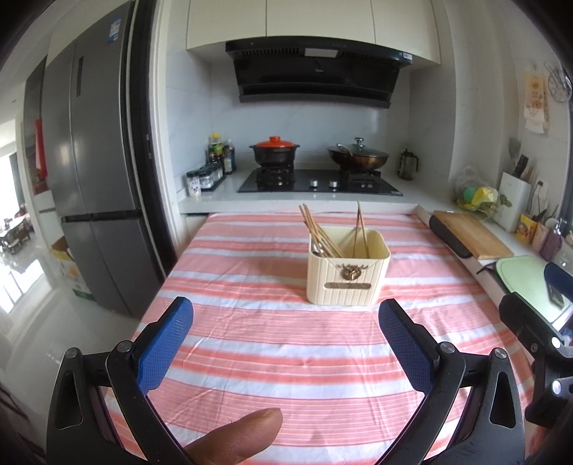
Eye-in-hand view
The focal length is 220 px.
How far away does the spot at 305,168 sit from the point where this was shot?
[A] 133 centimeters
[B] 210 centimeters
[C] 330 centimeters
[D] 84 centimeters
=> [A] 133 centimeters
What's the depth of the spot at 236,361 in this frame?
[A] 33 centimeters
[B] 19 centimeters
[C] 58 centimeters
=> [A] 33 centimeters
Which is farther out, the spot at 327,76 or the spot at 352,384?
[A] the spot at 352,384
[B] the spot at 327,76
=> [B] the spot at 327,76
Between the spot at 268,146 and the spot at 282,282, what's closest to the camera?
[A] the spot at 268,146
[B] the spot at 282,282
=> [B] the spot at 282,282
